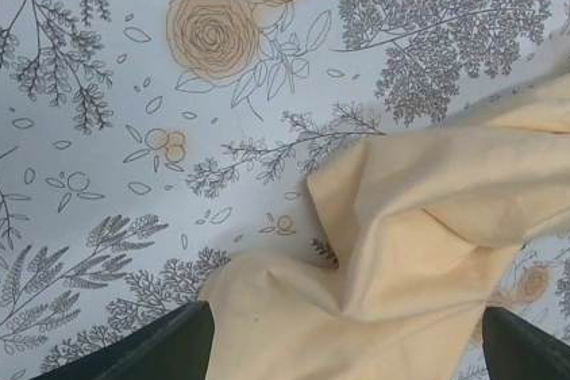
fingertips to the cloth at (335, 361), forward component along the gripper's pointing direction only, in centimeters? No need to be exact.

Roughly 5 cm.

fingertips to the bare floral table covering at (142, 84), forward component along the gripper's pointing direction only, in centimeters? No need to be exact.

Roughly 11 cm.

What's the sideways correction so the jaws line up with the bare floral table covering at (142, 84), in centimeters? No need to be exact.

Left by 9 cm.

